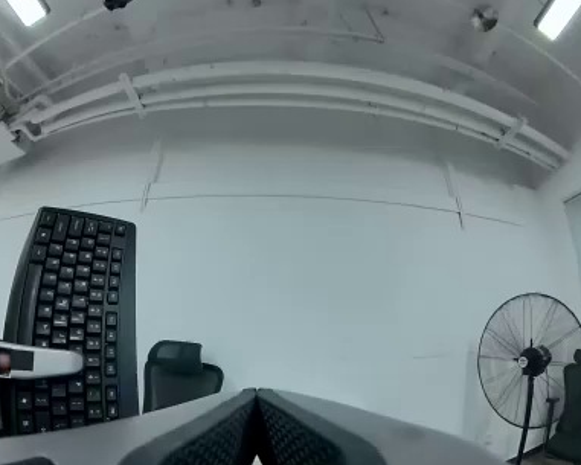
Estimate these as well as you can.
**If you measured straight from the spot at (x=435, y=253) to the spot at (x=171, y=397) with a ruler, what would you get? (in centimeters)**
about 185.4 cm

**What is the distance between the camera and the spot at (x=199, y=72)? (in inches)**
about 55.9 in

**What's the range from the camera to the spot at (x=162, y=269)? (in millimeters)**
about 1261 mm

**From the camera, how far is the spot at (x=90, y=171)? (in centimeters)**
about 146.4 cm

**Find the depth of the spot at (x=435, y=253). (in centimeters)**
about 147.5 cm

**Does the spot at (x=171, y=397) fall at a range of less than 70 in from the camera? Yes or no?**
yes

